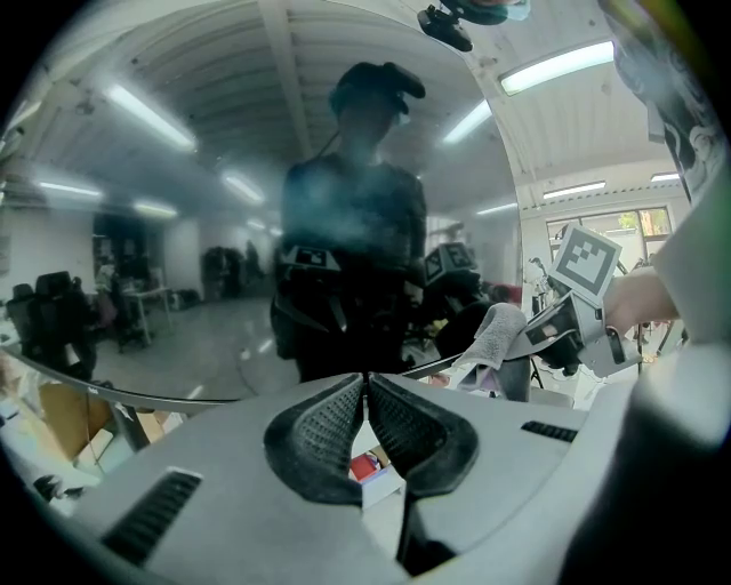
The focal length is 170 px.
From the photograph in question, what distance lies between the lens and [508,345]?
0.531ft

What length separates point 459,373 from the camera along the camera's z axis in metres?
0.843
